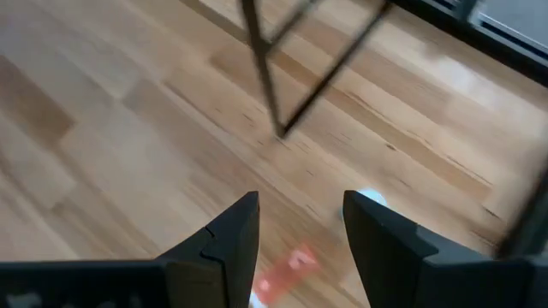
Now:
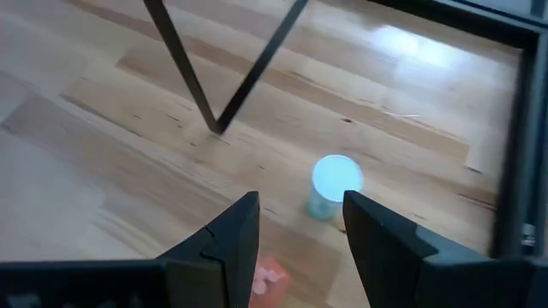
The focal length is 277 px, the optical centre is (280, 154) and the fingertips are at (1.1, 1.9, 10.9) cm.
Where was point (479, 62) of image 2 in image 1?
[530, 112]
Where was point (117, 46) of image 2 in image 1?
[210, 45]
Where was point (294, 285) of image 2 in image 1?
[319, 268]
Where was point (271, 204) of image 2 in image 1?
[313, 204]
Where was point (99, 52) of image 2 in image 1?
[194, 48]
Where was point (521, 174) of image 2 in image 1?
[528, 228]
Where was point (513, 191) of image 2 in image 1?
[516, 239]
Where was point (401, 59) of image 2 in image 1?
[452, 96]
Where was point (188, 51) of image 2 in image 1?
[268, 58]
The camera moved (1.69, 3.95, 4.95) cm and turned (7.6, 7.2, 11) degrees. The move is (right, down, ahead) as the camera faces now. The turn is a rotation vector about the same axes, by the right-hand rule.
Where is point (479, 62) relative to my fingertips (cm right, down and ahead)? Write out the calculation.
Match in image 1: (530, 112)
Lens distortion: small
Without the rotation = (530, 112) rotated by (-7.6, -7.2, -11) degrees = (462, 113)
Disparity in y = 113 - 62 = 51 px
Pixels from centre = 113 - 154 = -41 px
Depth = (focal length · move down - pixels from centre · move ahead) / disparity = (277 · 3.95 - (-41) · 4.95) / 51 = (1094.15 - (-202.95)) / 51 = 1297.1 / 51 = 25.4 cm
Right of the camera ≈ 18.6 cm
Down from the camera ≈ -8.5 cm
Offset = (right, down, depth) - fingertips = (18.6, -8.5, 25.4) - (1.1, 1.9, 10.9) = (17.5, -10.4, 14.5) cm
Would the fingertips close on that exact spot? no
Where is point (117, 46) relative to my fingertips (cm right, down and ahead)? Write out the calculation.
Match in image 1: (210, 45)
Lens distortion: small
Without the rotation = (210, 45) rotated by (-7.6, -7.2, -11) degrees = (159, 100)
Disparity in y = 100 - 46 = 54 px
Pixels from centre = 100 - 154 = -54 px
Depth = (focal length · move down - pixels from centre · move ahead) / disparity = (277 · 3.95 - (-54) · 4.95) / 54 = (1094.15 - (-267.3)) / 54 = 1361.45 / 54 = 25.2 cm
Right of the camera ≈ -15.0 cm
Down from the camera ≈ -10.0 cm
Offset = (right, down, depth) - fingertips = (-15.0, -10.0, 25.2) - (1.1, 1.9, 10.9) = (-16.1, -11.9, 14.3) cm
Would the fingertips close on that exact spot? no
